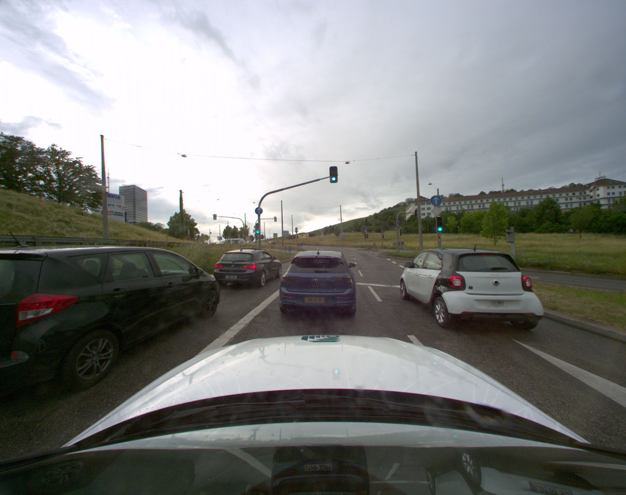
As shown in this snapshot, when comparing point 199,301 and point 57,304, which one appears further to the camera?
point 199,301

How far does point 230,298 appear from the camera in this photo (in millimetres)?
6855

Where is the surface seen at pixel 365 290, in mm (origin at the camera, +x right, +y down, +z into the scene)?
(1675, 1551, 8209)

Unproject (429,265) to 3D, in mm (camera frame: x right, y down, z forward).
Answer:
(2731, 460, 5712)

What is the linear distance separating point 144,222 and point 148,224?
6787mm

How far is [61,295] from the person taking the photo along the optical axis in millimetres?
2420

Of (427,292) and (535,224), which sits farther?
(535,224)

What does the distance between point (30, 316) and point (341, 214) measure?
67084mm

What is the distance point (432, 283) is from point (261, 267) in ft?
19.1

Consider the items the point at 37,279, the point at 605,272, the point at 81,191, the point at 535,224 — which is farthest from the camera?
the point at 535,224

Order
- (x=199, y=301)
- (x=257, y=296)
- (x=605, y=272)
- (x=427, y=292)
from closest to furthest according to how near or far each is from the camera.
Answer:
(x=199, y=301)
(x=427, y=292)
(x=257, y=296)
(x=605, y=272)

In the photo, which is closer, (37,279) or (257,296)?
(37,279)

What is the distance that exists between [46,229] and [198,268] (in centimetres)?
2678

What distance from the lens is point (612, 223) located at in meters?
52.4

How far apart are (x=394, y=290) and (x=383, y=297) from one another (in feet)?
4.45

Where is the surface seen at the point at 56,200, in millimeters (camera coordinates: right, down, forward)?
(-39126, -6766, 35130)

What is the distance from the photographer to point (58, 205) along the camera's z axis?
3037 centimetres

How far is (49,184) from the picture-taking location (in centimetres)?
3336

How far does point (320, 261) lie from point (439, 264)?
2.52 metres

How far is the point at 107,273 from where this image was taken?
9.84 ft

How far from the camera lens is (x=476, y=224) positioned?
68.3 meters

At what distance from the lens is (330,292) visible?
4.75m

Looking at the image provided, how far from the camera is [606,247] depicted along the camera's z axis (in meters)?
31.6
